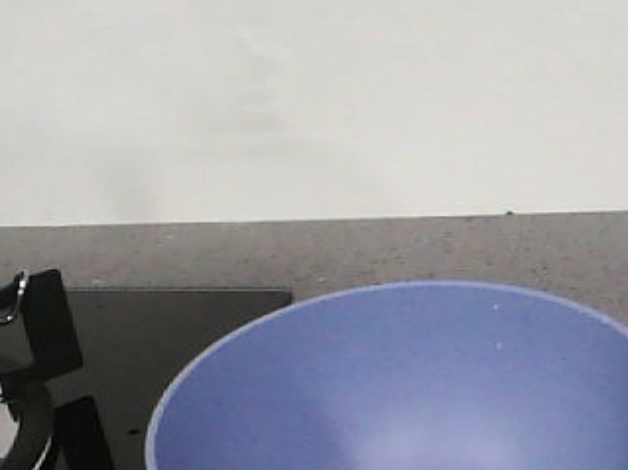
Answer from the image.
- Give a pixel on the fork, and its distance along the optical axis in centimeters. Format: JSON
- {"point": null, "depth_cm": null}
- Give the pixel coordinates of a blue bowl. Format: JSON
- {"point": [426, 443]}
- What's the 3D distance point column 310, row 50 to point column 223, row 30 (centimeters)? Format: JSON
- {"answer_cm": 5.2}
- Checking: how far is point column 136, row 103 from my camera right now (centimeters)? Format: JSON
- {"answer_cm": 60.5}
